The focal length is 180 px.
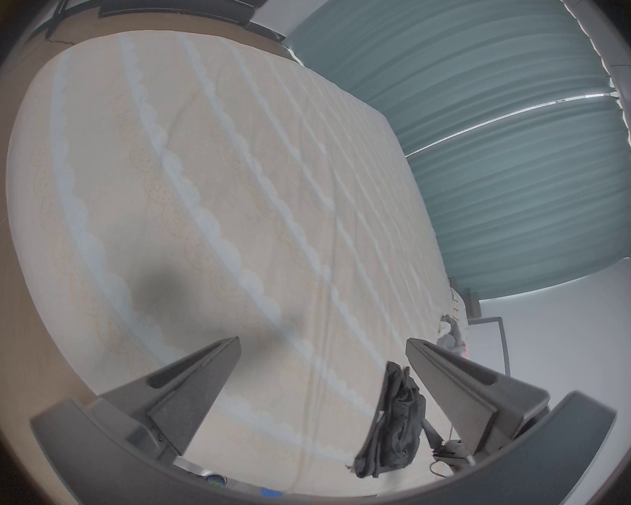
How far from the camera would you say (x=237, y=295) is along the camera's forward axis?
0.134 meters

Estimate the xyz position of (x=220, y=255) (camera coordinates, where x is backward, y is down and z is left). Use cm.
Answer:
(-13.1, 0.2, 7.3)

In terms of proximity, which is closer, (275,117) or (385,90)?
(275,117)

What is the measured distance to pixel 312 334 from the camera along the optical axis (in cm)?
18.0

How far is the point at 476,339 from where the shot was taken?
1.254 metres

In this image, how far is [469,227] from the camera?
1314 mm

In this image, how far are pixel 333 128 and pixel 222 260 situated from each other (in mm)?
355

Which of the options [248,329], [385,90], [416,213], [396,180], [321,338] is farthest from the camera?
[385,90]

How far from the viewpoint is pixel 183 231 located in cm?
11.4

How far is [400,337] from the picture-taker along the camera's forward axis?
0.346 meters

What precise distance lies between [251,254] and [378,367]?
0.268 m

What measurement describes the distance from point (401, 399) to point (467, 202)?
165.0 cm

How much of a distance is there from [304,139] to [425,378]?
304 millimetres

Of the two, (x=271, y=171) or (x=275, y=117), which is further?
(x=275, y=117)

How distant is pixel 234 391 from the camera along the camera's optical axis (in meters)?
0.110

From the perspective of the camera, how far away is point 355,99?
602 millimetres

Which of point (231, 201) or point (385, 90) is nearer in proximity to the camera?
point (231, 201)

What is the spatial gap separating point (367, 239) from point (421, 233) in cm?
56.3

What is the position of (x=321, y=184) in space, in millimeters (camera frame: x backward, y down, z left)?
(-254, -98, -9)

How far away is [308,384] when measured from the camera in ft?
0.520

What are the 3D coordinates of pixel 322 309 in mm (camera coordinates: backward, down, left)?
(-199, 63, -8)

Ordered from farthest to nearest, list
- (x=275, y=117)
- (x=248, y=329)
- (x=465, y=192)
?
(x=465, y=192) → (x=275, y=117) → (x=248, y=329)
